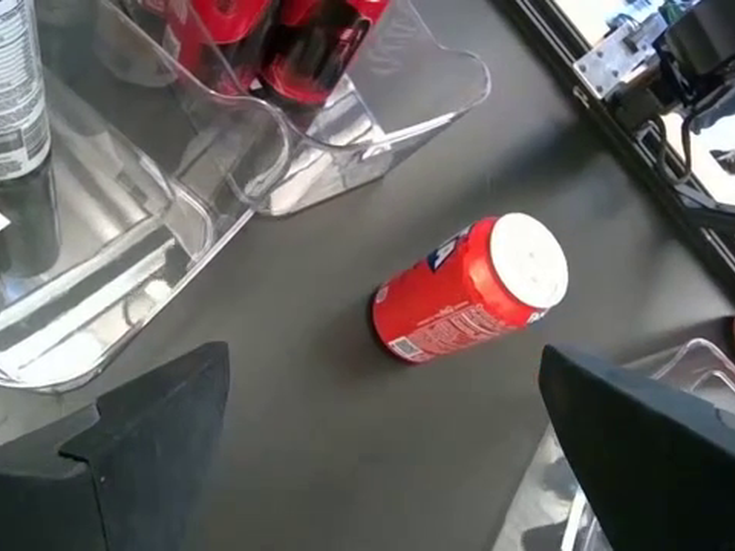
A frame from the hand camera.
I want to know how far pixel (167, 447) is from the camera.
7.6 cm

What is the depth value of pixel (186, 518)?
8.4 cm

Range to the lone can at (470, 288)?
26.7 cm

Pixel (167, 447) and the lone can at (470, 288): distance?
21.1 cm

